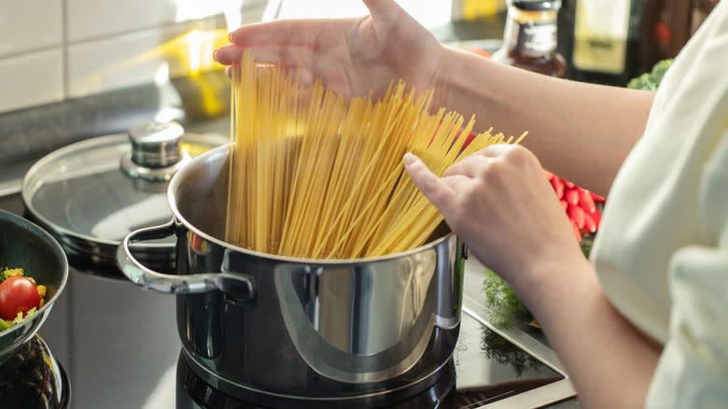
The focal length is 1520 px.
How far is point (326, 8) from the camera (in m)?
1.781
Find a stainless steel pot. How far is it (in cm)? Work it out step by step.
Position in the image: (301, 305)
Edge pixels: (117, 252), (450, 353)
Span in the image = sqrt((450 - 117)**2 + (353 - 252)**2) = 348 px
Actual span ~ 26.3 cm
Depth = focal length * actual span / span in the image = 1520 * 26.3 / 348 = 114.9 cm
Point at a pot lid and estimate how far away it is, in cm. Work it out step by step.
Position in the image: (111, 190)
Edge pixels: (38, 223), (225, 137)
Span in the image = sqrt((225 - 38)**2 + (223 - 137)**2) = 206 px
Actual span ~ 20.2 cm
Depth = focal length * actual span / span in the image = 1520 * 20.2 / 206 = 149.0 cm
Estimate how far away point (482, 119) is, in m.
1.342
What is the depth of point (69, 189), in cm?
148.9
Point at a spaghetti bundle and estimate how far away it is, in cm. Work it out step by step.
Position in the image: (334, 165)
Edge pixels: (231, 165), (519, 140)
Span in the image = sqrt((519 - 231)**2 + (165 - 140)**2) = 289 px
Actual span ~ 23.7 cm
Depth = focal length * actual span / span in the image = 1520 * 23.7 / 289 = 124.7 cm
